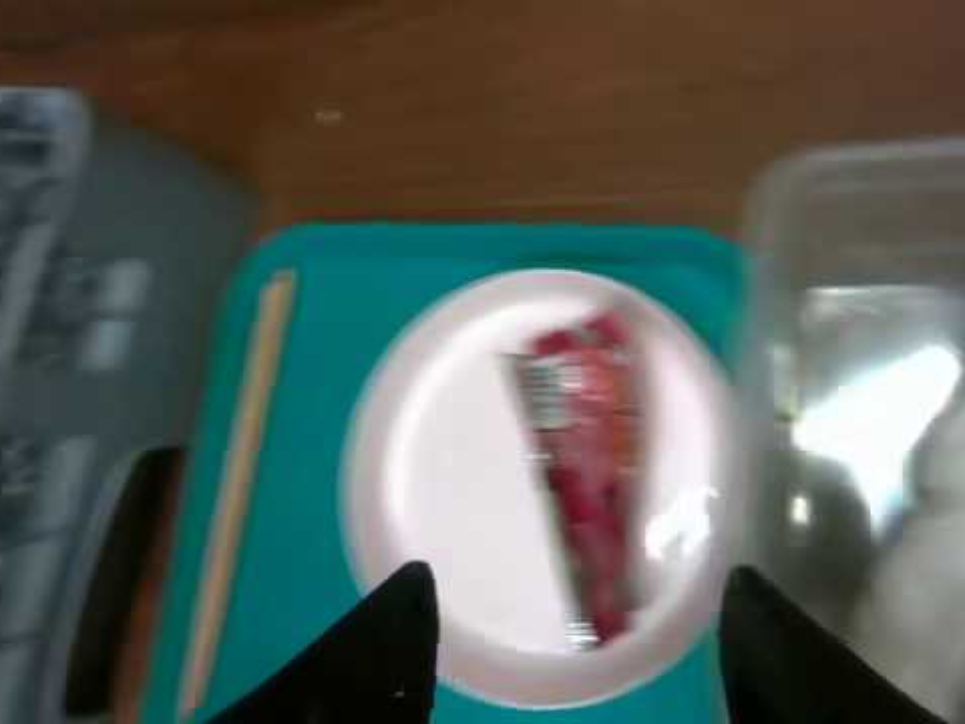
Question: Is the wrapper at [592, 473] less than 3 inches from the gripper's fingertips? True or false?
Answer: False.

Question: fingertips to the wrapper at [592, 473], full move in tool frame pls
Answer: 0.2 inches to the right, 3.4 inches down, 6.2 inches forward.

